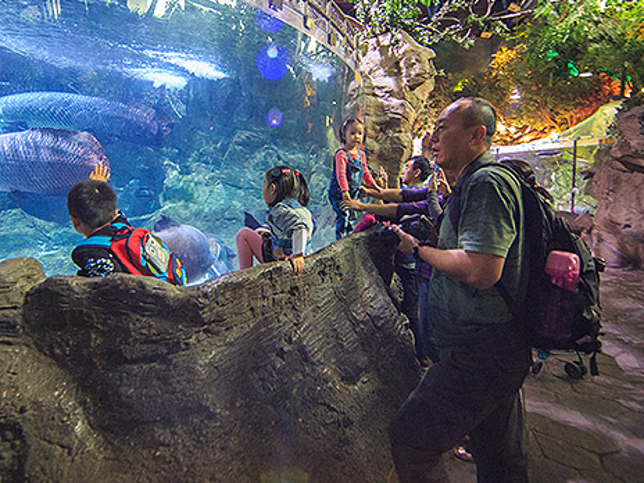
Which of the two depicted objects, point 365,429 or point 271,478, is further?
point 365,429

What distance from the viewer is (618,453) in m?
2.76

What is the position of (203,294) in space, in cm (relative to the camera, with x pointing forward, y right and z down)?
(157, -55, 24)

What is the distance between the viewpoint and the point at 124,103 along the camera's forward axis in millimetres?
5648

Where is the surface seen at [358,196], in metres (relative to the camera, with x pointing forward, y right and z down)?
(3.49, 0.32, -0.46)

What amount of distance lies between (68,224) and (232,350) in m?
5.50

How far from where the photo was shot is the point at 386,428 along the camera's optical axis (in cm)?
234

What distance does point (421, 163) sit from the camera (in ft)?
10.9

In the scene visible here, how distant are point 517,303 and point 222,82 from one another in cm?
620

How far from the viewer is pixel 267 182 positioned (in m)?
2.47

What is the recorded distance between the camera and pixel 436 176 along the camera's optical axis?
128 inches

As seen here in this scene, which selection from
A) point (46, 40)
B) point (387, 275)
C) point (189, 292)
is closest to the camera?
point (189, 292)

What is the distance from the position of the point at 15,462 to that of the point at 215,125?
6370mm

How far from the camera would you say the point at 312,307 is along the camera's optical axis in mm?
2198

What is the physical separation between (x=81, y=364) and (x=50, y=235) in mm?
6137

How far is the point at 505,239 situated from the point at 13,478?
1955 mm

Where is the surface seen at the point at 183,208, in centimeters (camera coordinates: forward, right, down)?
(707, -296, -71)

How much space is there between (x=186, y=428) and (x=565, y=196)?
64.1 feet

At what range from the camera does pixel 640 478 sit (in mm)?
2532

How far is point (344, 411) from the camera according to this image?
6.75 feet

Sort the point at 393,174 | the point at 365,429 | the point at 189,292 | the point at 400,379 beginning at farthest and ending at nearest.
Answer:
the point at 393,174
the point at 400,379
the point at 365,429
the point at 189,292

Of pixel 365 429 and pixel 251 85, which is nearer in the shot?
pixel 365 429

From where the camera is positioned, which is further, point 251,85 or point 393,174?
point 393,174
